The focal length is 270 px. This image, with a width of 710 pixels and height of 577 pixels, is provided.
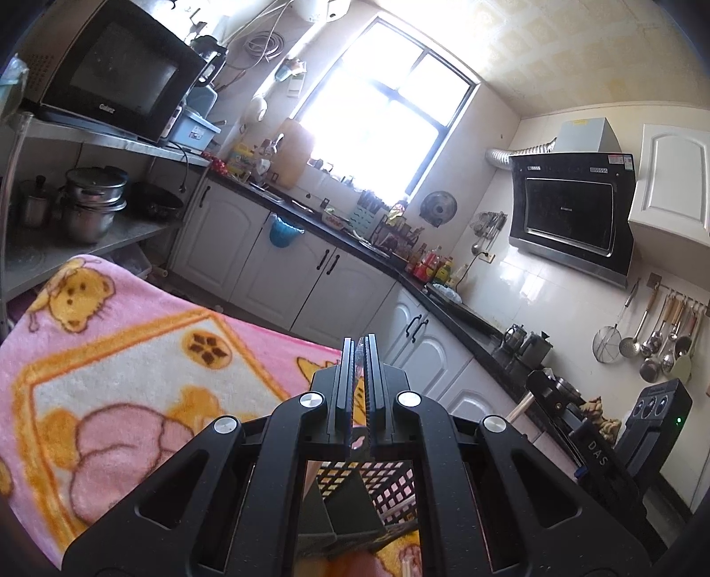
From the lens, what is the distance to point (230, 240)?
4.467ft

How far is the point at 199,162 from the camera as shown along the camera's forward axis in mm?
1047

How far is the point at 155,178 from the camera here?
1160mm

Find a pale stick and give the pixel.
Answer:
(519,411)

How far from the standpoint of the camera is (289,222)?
4.529 ft

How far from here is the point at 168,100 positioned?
0.447 metres

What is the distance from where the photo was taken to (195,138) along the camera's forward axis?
3.205 feet

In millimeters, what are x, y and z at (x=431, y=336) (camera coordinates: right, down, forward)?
(326, 224, 1118)

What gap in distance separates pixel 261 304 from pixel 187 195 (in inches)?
29.65

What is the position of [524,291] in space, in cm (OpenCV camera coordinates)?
(98.7, 4.7, 137.1)

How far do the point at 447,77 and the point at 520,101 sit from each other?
28.10 inches

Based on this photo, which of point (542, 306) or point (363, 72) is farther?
point (363, 72)

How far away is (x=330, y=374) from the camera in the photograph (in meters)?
0.097

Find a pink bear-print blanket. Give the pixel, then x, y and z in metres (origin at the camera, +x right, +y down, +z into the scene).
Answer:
(133, 355), at (-0.301, 0.099, 0.275)

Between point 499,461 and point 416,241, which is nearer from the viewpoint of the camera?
point 499,461

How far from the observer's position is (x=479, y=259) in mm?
1852

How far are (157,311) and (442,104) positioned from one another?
2538mm

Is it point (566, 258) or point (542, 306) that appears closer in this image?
point (566, 258)

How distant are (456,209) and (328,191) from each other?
1.042 meters
